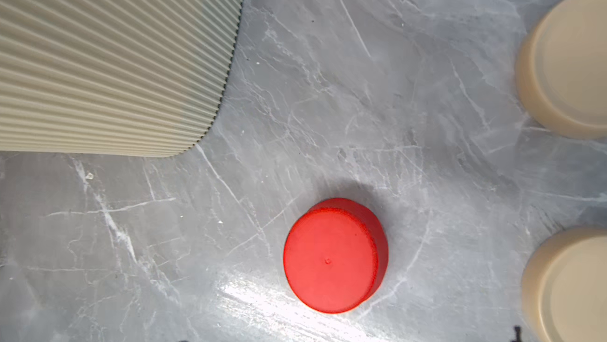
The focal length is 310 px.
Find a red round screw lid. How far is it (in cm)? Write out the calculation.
Location: (335, 246)
Endpoints: (301, 217), (370, 295)
Size in the image = √((370 − 301)² + (295 − 217)²) = 104 px
True size ≈ 6.4 cm
Depth = focal length × true size / size in the image = 310 × 6.4 / 104 = 19.1 cm
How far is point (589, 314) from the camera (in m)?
0.18
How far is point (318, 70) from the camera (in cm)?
24.0
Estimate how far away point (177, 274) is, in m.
0.26
